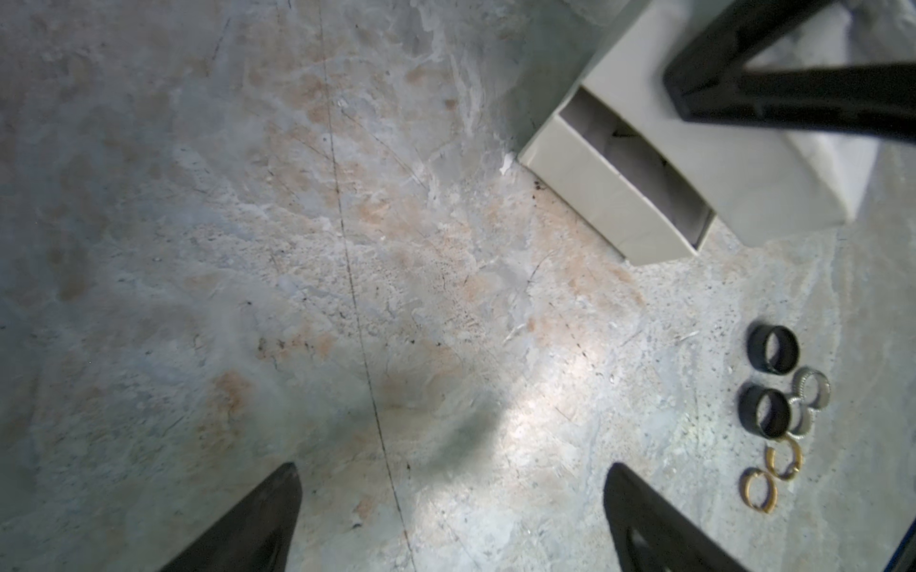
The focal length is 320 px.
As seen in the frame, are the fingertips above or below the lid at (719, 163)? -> The fingertips appear below the lid at (719, 163) in the frame.
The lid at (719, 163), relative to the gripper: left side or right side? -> My answer: right.
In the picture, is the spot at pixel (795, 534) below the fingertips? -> Yes.
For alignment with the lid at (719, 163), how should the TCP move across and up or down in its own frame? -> Move 3.0 inches right and 3.0 inches up.
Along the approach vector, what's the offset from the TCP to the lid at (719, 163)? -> Roughly 1.4 inches.
